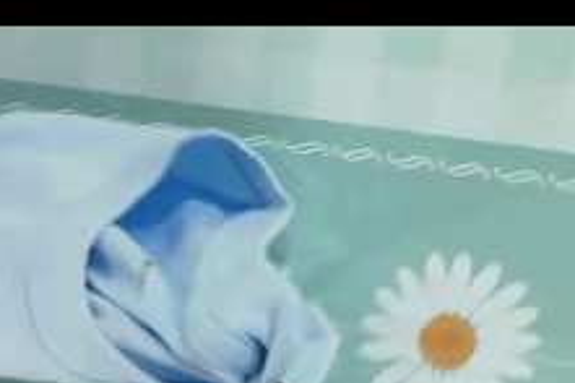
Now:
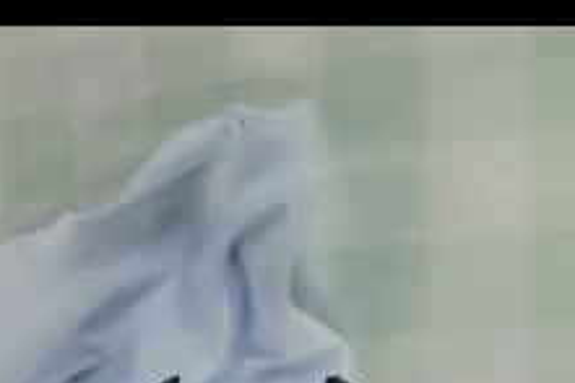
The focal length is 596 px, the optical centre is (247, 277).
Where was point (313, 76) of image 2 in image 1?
out of view
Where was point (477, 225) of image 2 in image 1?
out of view
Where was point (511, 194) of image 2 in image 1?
out of view
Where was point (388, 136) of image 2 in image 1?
out of view
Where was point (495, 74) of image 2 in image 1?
out of view
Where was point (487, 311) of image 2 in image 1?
out of view
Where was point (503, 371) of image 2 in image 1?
out of view
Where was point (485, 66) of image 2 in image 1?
out of view
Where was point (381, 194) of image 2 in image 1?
out of view
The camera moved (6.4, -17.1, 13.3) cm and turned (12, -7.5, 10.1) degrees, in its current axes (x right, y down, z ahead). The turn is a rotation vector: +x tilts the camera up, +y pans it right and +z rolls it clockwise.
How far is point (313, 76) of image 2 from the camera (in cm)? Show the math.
Match in image 1: out of view, so can't triangulate
Depth ~ 26.7 cm
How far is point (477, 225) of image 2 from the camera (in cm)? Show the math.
Match in image 1: out of view, so can't triangulate
Depth ~ 25.3 cm
